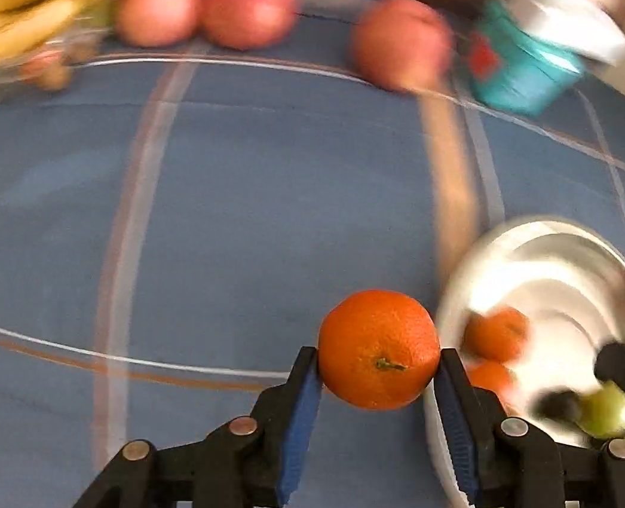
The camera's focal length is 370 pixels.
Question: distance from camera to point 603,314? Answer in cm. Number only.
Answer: 22.2

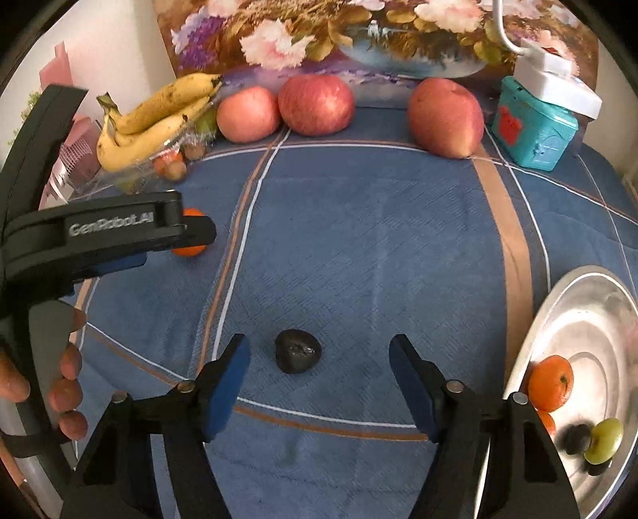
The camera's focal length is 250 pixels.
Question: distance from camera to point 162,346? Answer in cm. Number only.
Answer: 15.4

